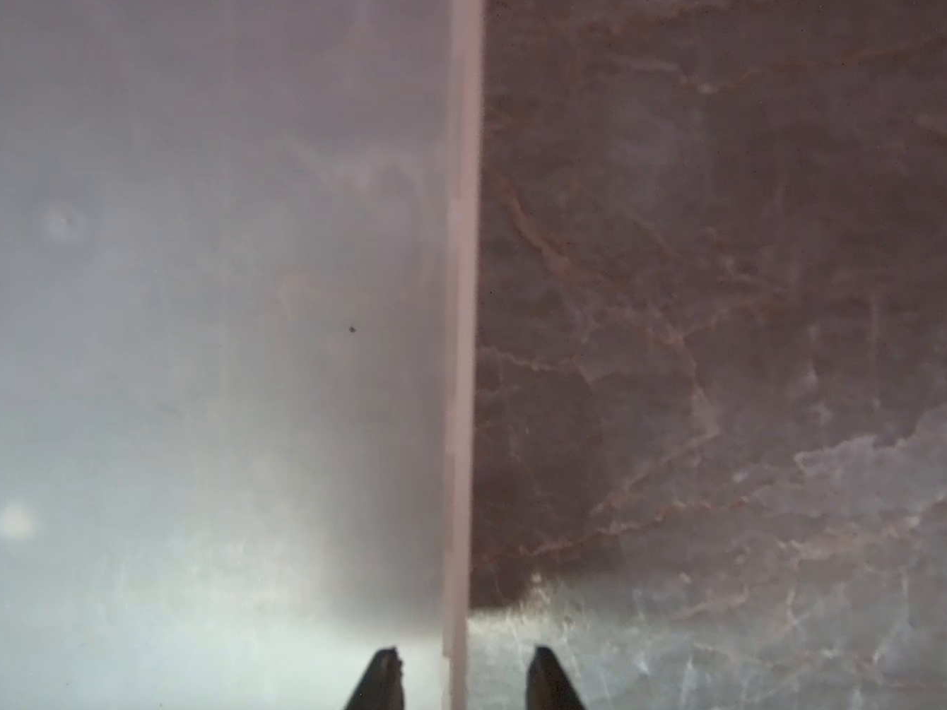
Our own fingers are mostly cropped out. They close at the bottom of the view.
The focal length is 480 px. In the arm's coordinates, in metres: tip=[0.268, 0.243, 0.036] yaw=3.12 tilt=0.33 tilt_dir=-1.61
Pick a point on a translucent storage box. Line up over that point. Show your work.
Translucent storage box: at (135, 206)
Where the gripper would land: (461, 609)
Gap right in the image ≈ -0.070 m
Gap up in the image ≈ 0.089 m
Image right, in the arm's axes = (cos(yaw), sin(yaw)) = (cos(3.12), sin(3.12)) = (-1.000, 0.022)
Image up, in the arm's axes = (-sin(yaw), cos(yaw)) = (-0.022, -1.000)
Move = gap right * image right + gap up * image up = -0.070 * (-1.000, 0.022) + 0.089 * (-0.022, -1.000) = (0.068, -0.091) m
Target = tip + move = (0.268, 0.243) + (0.068, -0.091) = (0.336, 0.152) m
Distance to move = sqrt(0.068^2 + (-0.091)^2) = 0.114 m
Lined up already (within 0.02 m)? 0.114 >= 0.02, so no
